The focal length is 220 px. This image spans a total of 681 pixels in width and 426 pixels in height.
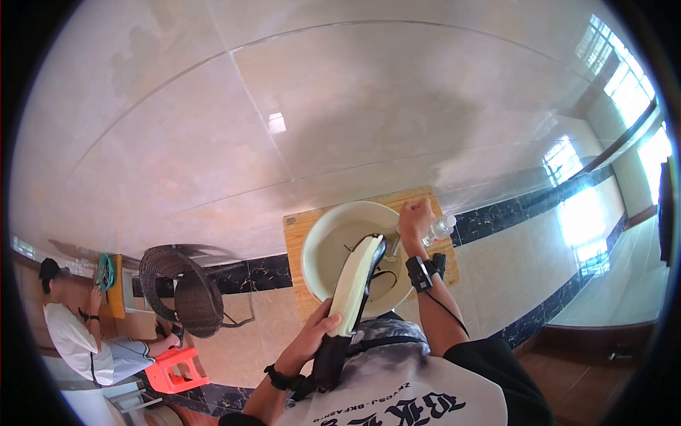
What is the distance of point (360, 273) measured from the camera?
376mm

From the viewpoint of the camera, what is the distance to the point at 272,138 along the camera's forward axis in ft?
1.300

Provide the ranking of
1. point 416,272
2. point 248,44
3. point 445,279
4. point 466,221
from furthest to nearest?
point 466,221, point 445,279, point 416,272, point 248,44

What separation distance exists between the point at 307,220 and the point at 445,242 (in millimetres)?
531

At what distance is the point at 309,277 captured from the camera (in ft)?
2.073

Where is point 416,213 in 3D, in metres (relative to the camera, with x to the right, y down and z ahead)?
(0.171, 0.005, 0.492)

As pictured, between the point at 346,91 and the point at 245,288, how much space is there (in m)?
1.580

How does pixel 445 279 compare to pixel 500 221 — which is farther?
pixel 500 221

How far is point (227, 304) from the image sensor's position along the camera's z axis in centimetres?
141.3

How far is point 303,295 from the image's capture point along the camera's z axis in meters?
0.735

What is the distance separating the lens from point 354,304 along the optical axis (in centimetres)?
35.7

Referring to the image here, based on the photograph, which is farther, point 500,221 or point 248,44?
point 500,221

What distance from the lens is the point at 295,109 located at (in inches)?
13.54

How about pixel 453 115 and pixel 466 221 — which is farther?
pixel 466 221

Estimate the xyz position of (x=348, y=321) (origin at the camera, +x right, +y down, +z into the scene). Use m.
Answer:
(0.010, 0.192, 0.347)

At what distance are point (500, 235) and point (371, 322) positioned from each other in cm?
164.2

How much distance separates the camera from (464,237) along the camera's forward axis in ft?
5.018

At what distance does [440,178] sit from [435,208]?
0.122 meters

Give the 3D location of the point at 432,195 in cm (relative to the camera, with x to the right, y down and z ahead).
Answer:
(36.9, -6.6, 85.1)

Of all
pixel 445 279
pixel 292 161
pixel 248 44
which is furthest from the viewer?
pixel 445 279

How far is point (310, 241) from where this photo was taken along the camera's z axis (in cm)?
66.2

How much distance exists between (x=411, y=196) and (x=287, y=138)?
583 millimetres

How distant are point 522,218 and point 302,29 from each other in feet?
7.595
